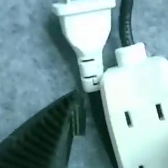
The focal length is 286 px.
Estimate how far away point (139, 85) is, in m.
0.113
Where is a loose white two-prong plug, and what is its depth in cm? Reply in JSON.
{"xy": [84, 18], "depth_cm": 11.3}
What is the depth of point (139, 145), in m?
0.114
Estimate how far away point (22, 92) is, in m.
0.129
